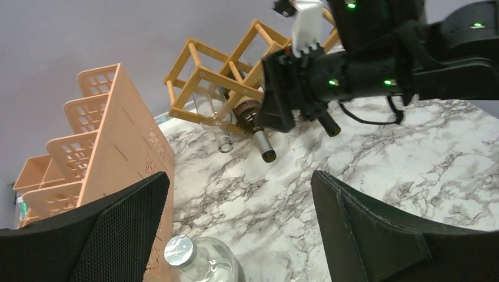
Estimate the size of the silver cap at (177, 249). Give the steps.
Actual size ≈ 3.4 cm
Edges: (169, 241), (191, 263)
Size in the image = √((191 − 169)² + (263 − 241)²) = 31 px
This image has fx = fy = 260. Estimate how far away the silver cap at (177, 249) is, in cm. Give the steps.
Depth = focal length × actual size ÷ size in the image = 260 × 3.4 ÷ 31 = 28.5 cm
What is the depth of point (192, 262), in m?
0.28
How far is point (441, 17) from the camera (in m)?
0.66
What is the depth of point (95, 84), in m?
0.47
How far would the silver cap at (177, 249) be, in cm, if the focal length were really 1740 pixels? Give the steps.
Depth = focal length × actual size ÷ size in the image = 1740 × 3.4 ÷ 31 = 190.8 cm
